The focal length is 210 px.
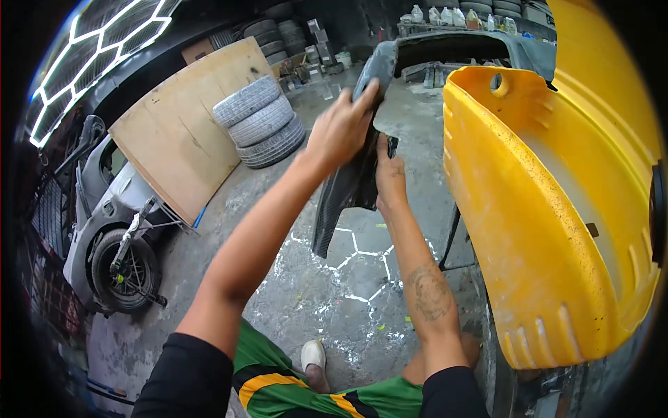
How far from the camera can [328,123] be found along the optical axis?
29.6cm

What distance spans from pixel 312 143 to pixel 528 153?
0.920 ft

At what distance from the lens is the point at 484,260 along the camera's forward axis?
0.24 meters

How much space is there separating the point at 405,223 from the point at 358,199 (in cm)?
10.7

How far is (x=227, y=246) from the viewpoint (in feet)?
0.78

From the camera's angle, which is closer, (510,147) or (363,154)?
(510,147)

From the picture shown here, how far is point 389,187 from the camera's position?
33.5cm

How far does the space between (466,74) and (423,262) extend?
0.30 meters

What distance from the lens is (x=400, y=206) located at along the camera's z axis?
1.082 feet

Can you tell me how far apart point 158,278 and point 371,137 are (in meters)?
2.01

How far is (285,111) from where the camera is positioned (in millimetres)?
1630

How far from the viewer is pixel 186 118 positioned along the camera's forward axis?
1.46m

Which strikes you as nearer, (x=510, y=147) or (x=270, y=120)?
(x=510, y=147)

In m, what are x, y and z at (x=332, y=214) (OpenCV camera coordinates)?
(-0.016, 0.001, 0.396)

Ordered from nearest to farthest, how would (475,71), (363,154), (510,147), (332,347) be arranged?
(510,147)
(475,71)
(363,154)
(332,347)

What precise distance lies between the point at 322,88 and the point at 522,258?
4.25m

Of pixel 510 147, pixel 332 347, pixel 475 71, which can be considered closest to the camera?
pixel 510 147

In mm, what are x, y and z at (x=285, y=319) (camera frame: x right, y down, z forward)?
(-263, 503, 898)

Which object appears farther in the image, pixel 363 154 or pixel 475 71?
pixel 363 154

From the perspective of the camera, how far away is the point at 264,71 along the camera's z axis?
7.027 feet

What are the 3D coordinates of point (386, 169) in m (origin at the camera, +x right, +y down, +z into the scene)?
(0.074, -0.073, 0.343)

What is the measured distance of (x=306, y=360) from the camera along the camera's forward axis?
717mm

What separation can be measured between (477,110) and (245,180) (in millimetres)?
2036
